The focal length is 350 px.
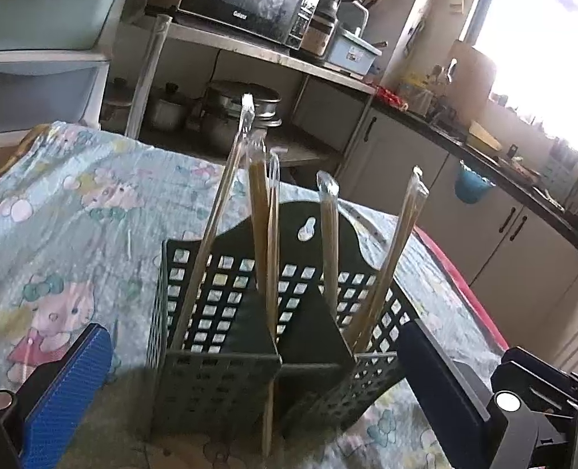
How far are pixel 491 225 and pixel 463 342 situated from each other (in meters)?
1.117

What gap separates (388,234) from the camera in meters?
0.655

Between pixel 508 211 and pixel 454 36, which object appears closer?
pixel 508 211

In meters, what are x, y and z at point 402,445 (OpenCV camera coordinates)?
(0.110, 0.193, 0.273)

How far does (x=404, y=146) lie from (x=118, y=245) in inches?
55.83

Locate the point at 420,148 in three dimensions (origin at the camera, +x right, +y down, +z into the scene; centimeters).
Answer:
(59.0, -37.8, 146.8)

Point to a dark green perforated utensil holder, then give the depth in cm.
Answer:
(250,355), 17.0 cm

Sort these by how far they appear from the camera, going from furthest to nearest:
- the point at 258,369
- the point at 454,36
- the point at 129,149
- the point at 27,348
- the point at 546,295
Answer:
the point at 454,36
the point at 546,295
the point at 129,149
the point at 27,348
the point at 258,369

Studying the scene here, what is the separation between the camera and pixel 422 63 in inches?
70.41

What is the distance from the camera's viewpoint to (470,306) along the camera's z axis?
552 millimetres

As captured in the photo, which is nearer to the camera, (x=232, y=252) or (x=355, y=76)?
(x=232, y=252)

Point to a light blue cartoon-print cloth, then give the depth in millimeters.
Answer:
(32, 269), 262 millimeters

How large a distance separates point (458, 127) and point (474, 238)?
2.239ft

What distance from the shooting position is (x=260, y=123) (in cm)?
99.7

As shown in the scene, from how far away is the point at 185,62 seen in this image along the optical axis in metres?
1.063

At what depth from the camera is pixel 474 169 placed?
1.347 meters

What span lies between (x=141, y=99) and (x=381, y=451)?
697 mm

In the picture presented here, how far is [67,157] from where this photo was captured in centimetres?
42.0

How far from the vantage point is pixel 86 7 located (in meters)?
0.452
